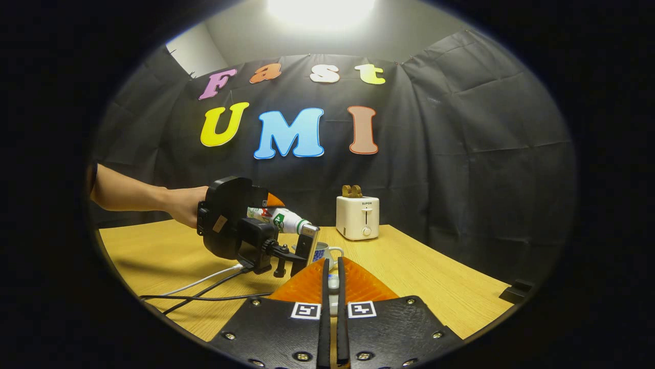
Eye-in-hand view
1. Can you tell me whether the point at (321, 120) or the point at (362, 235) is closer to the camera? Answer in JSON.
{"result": "point at (362, 235)"}
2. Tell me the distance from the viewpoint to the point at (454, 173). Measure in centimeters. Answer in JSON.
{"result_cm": 50.6}
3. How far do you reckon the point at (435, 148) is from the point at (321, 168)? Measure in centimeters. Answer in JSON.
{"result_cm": 53.0}
